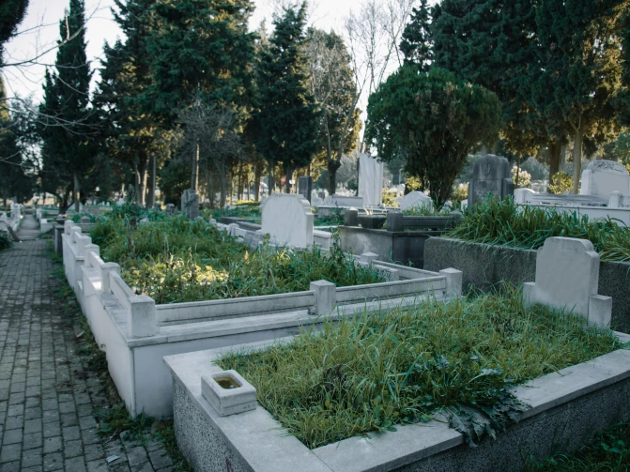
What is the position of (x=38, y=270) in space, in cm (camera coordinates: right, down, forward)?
(-649, 81, 1155)

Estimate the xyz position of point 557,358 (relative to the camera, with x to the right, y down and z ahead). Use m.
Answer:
(1.82, 0.92, 3.65)

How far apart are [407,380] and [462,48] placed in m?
25.5

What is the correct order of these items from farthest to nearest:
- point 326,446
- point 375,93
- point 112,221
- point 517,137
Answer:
point 517,137, point 375,93, point 112,221, point 326,446

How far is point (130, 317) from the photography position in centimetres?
390

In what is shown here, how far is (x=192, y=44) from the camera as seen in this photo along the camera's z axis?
2582 cm

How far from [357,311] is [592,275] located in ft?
7.16

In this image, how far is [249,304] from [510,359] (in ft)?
7.40

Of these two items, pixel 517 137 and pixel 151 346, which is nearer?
pixel 151 346

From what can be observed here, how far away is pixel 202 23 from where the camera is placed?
1016 inches

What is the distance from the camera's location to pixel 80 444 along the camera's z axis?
3.70 meters

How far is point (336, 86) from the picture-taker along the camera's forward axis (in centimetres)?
3203

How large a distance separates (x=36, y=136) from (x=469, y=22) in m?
25.4

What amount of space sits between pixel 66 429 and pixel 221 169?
95.8 ft

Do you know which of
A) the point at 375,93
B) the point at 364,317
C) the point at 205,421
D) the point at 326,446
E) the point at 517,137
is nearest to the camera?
the point at 326,446

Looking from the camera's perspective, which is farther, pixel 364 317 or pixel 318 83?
pixel 318 83

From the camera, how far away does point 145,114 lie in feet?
93.0

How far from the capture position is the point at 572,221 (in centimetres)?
625

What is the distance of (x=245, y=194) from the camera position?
73193 mm

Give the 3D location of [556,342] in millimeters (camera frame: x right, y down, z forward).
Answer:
(1944, 854, 3922)

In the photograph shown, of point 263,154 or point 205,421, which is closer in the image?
point 205,421

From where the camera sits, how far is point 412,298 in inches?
201

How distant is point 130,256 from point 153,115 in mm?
21912
